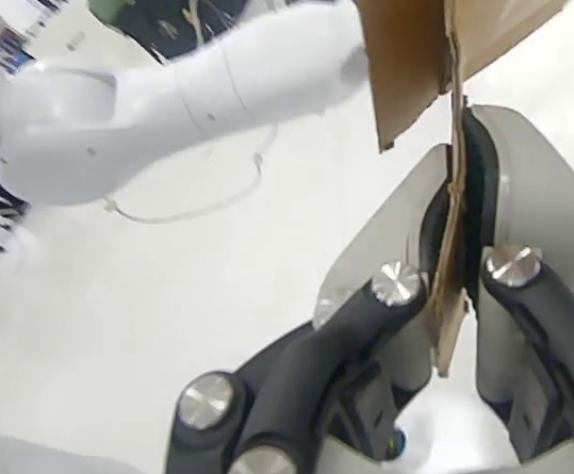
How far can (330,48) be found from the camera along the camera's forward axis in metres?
0.397

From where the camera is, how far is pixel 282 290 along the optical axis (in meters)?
1.717

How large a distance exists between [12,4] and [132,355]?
5.066 m

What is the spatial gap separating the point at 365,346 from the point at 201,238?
7.597ft

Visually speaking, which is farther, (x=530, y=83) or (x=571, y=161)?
(x=530, y=83)

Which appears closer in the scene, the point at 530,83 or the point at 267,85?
the point at 267,85

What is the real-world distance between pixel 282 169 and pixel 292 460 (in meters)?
2.094

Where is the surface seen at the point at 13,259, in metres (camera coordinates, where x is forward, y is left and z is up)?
(4.469, 1.962, -0.137)

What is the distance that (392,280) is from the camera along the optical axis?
8.8 cm

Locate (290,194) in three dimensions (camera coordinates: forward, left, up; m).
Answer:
(1.998, -0.029, 0.160)

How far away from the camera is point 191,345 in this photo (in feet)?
6.571

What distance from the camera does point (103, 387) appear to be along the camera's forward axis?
93.15 inches

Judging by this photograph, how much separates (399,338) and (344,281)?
0.050ft

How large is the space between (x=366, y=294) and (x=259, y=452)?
0.029 meters

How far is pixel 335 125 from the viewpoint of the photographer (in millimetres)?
2008

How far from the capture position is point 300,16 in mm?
405

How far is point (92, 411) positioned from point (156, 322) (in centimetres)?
39.6

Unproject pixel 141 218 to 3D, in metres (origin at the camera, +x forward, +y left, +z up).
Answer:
(3.051, 0.738, 0.110)

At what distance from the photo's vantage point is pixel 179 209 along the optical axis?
9.002 ft

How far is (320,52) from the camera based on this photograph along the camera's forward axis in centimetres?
39.9
